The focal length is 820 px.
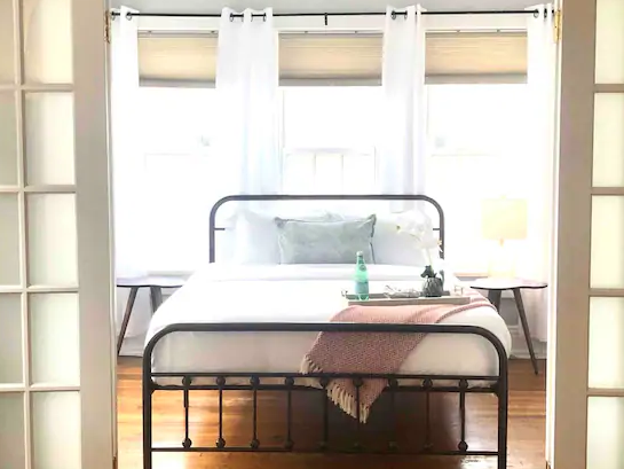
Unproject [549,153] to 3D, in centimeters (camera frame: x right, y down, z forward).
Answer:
(160, -55, 557)

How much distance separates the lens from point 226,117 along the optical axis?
5771 mm

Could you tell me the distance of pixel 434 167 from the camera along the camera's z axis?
5963 millimetres

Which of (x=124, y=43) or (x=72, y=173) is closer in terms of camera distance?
(x=72, y=173)

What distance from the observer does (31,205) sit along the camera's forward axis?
9.08 feet

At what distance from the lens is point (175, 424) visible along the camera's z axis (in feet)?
13.7

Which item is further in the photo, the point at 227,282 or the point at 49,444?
the point at 227,282

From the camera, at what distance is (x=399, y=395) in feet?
14.9

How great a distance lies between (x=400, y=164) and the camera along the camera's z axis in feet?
18.8

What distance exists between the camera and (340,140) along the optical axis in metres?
5.98

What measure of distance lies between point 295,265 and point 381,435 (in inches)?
58.2

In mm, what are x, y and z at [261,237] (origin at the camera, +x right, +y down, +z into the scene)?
(-338, 22, 5496)

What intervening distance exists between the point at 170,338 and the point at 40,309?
827 millimetres

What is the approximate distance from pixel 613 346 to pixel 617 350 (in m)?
0.02

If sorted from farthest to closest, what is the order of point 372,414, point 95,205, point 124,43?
point 124,43, point 372,414, point 95,205

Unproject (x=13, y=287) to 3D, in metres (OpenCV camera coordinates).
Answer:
(-1.02, 0.18, 2.79)

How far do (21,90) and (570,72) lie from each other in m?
1.81

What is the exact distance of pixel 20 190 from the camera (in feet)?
9.00

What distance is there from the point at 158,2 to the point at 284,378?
3.34 meters

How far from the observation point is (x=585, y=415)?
283 centimetres

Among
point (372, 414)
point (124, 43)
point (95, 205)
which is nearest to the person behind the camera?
point (95, 205)

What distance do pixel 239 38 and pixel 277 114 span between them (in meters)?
0.59

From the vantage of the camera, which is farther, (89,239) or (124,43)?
(124,43)
